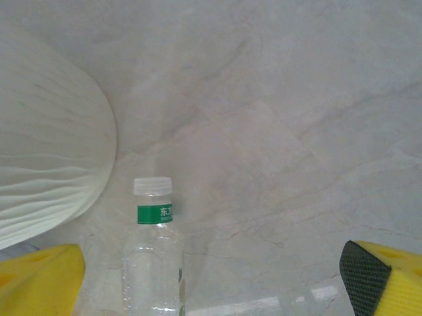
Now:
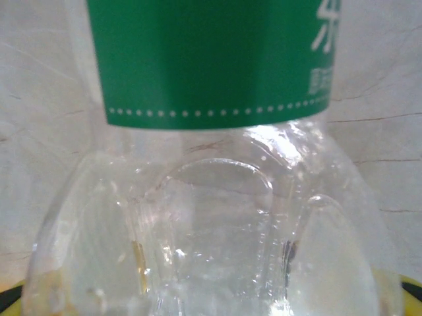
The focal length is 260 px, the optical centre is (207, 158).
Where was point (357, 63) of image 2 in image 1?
[207, 211]
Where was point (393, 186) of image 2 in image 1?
[225, 248]
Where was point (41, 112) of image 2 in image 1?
[110, 224]
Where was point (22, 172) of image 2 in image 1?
[95, 248]
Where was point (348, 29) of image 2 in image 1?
[203, 202]
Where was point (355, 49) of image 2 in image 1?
[206, 207]
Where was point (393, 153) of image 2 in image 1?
[222, 237]
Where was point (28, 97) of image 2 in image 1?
[106, 219]
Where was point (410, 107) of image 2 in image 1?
[223, 223]
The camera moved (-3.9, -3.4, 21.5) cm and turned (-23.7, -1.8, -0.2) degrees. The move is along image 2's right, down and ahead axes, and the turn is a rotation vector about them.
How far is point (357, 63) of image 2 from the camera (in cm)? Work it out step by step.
Match in image 1: (207, 211)
Lens distortion: small
Without the rotation = (207, 211) rotated by (23.7, 1.8, 0.2) degrees = (215, 102)
Shift in x = 215 - 357 = -142 px
Pixels from centre = 215 - 207 = 8 px
Depth = (focal length × move right - pixels from centre × move ahead) / shift = (260 × (-3.9) - 8 × 21.5) / (-142) = (-1014 - 172) / (-142) = -1186 / (-142) = 8.4 cm
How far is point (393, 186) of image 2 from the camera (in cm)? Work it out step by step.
Match in image 1: (225, 248)
Lens distortion: small
Without the rotation = (225, 248) rotated by (23.7, 1.8, 0.2) degrees = (232, 137)
Shift in x = 232 - 393 = -161 px
Pixels from centre = 232 - 207 = 25 px
Depth = (focal length × move right - pixels from centre × move ahead) / shift = (260 × (-3.9) - 25 × 21.5) / (-161) = (-1014 - 537.5) / (-161) = -1551.5 / (-161) = 9.6 cm
